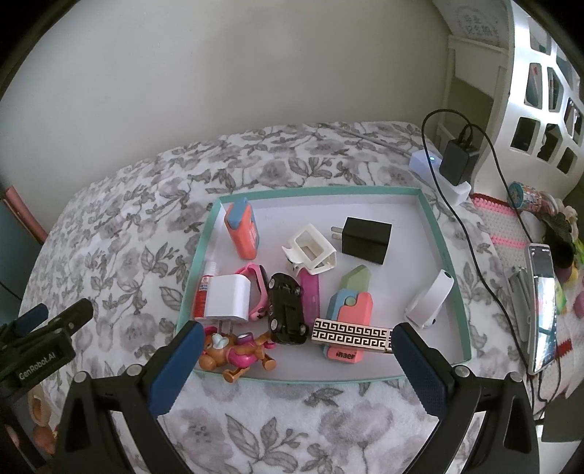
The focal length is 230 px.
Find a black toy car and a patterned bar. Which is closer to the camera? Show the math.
Black toy car: pixel (287, 310), depth ~ 20.2 cm
Patterned bar: pixel (352, 335), depth ~ 17.6 cm
Compare the depths: 17.6 < 20.2
Closer to the camera: patterned bar
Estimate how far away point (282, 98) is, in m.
0.448
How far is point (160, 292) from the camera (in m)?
0.265
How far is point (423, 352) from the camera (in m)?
0.074
